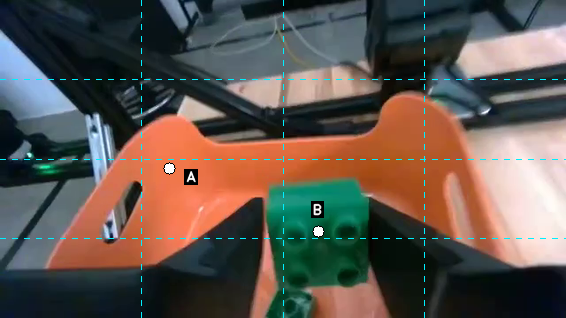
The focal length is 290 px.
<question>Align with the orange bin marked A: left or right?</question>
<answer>The answer is left.</answer>
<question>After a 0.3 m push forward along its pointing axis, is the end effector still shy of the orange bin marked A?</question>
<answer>Nope</answer>
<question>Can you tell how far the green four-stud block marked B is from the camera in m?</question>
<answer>Around 0.092 m.</answer>
